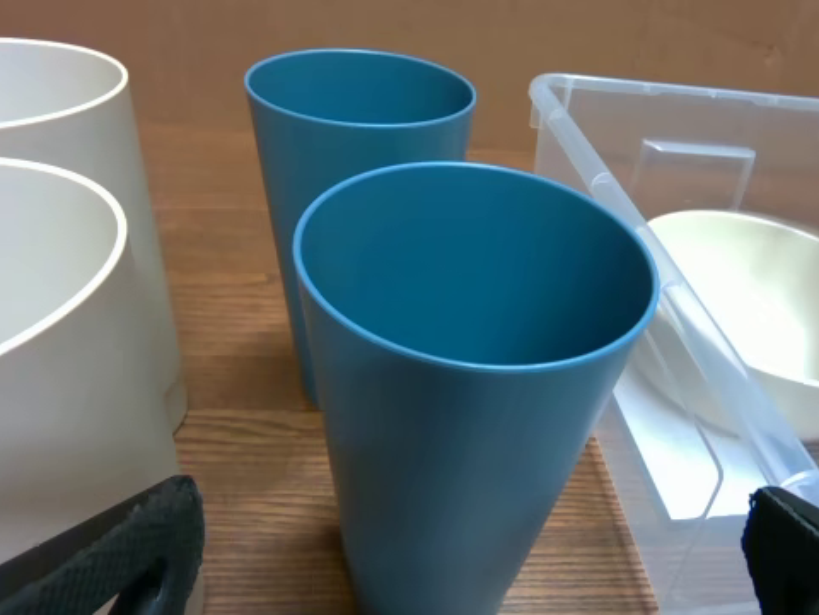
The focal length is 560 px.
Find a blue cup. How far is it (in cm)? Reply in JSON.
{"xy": [478, 281], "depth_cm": 19.8}
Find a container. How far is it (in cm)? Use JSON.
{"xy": [667, 147], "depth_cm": 40.4}
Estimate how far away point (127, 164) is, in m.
0.195
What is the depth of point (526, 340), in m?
0.203
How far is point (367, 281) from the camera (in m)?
0.180
